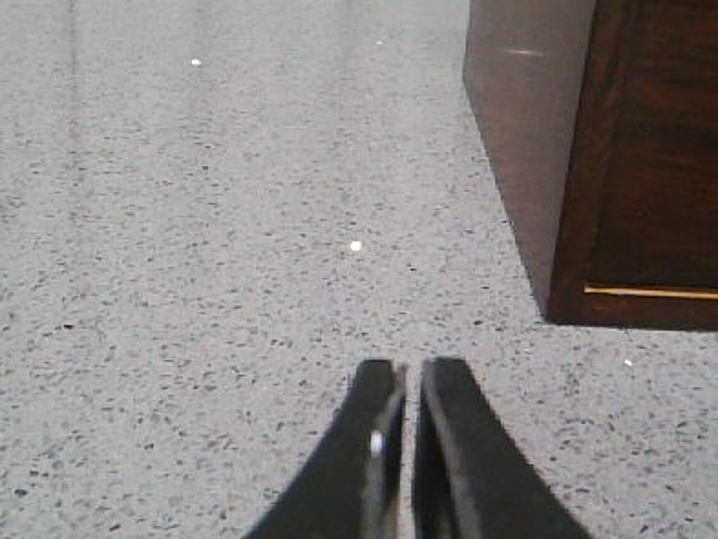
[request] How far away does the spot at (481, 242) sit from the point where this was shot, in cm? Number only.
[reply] 33.9
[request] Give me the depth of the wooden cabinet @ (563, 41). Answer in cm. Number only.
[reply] 27.4
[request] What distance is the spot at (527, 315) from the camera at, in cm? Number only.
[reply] 29.7
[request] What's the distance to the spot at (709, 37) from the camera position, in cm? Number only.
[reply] 24.4
